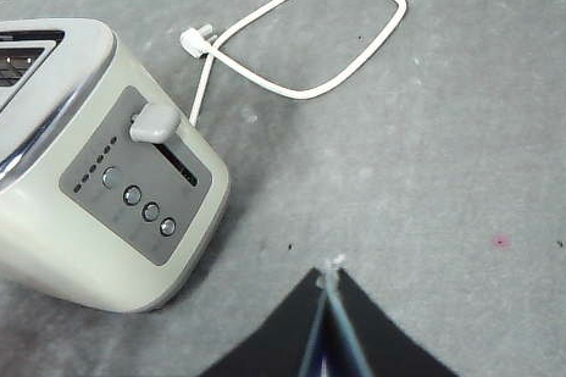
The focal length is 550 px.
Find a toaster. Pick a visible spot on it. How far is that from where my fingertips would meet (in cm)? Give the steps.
Where the fingertips would meet: at (336, 277), depth ≈ 13.4 cm
Toaster: at (78, 178), depth ≈ 33.4 cm
Forward = object depth - fingertip depth = 33.4 - 13.4 = 20.0 cm
Right of the fingertips ≈ -15.6 cm
Down from the fingertips ≈ -2.2 cm
Total distance = √(forward² + right² + down²) = √(20.0² + (-15.6)² + (-2.2)²) = 25.5 cm
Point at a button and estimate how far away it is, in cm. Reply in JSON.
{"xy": [133, 194], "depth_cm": 36.9}
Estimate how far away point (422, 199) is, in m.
0.41
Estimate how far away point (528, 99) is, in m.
0.43
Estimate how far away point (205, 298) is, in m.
0.43
